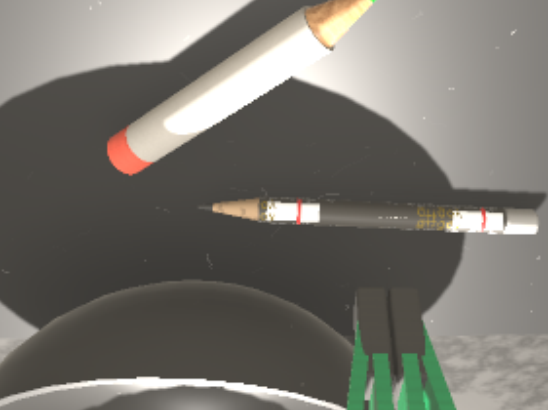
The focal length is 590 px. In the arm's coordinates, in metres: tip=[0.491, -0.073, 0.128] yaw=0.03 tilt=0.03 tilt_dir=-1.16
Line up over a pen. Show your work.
Pen: pixel (381, 215)
Spot straight below the gripper: (363, 107)
Gap right in the image ≈ 0.009 m
Gap up in the image ≈ -0.042 m
Image right, in the arm's axes = (cos(yaw), sin(yaw)) = (cos(0.03), sin(0.03)) = (1.000, 0.030)
Image up, in the arm's axes = (-sin(yaw), cos(yaw)) = (-0.030, 1.000)
Move = gap right · image right + gap up · image up = 0.009 · (1.000, 0.030) + (-0.042) · (-0.030, 1.000) = (0.010, -0.042) m
Target = tip + move = (0.491, -0.073) + (0.010, -0.042) = (0.501, -0.115) m
Distance to move = √(0.010² + (-0.042)²) = 0.043 m
Lined up already (within 0.02 m)? 0.043 ≥ 0.02, so no
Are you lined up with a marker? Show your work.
Marker: pixel (238, 81)
Spot straight below the gripper: (363, 107)
Gap right in the image ≈ -0.035 m
Gap up in the image ≈ 0.020 m
Image right, in the arm's axes = (cos(yaw), sin(yaw)) = (cos(0.03), sin(0.03)) = (1.000, 0.030)
Image up, in the arm's axes = (-sin(yaw), cos(yaw)) = (-0.030, 1.000)
Move = gap right · image right + gap up · image up = -0.035 · (1.000, 0.030) + 0.020 · (-0.030, 1.000) = (-0.036, 0.019) m
Target = tip + move = (0.491, -0.073) + (-0.036, 0.019) = (0.455, -0.054) m
Distance to move = √((-0.036)² + 0.019²) = 0.041 m
Lined up (within 0.02 m)? 0.041 ≥ 0.02, so no
